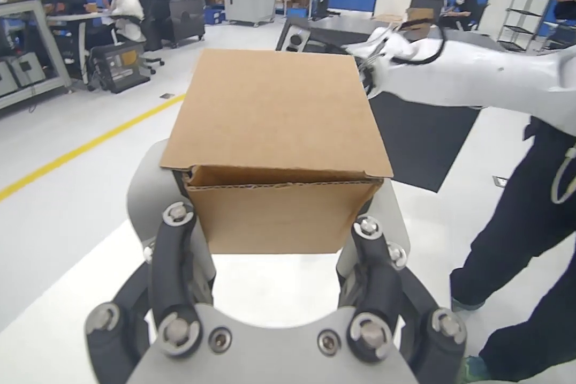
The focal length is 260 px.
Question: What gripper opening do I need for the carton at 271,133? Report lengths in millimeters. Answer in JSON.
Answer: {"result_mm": 87}

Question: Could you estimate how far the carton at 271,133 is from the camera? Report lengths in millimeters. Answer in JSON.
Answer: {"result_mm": 105}

